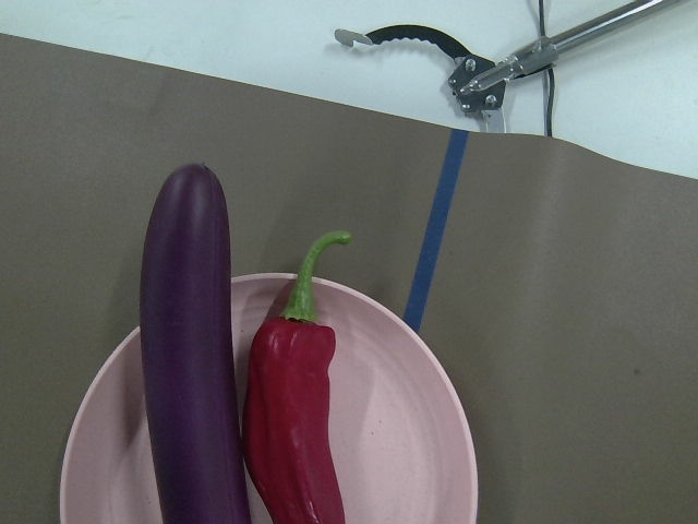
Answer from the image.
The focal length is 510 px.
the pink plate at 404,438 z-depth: 261 millimeters.
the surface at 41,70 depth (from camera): 341 millimeters.
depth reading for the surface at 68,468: 243 millimeters.
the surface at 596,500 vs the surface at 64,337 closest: The surface at 596,500.
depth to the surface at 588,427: 264 millimeters.
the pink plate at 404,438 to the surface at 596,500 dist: 102 millimeters.
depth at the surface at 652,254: 282 millimeters.
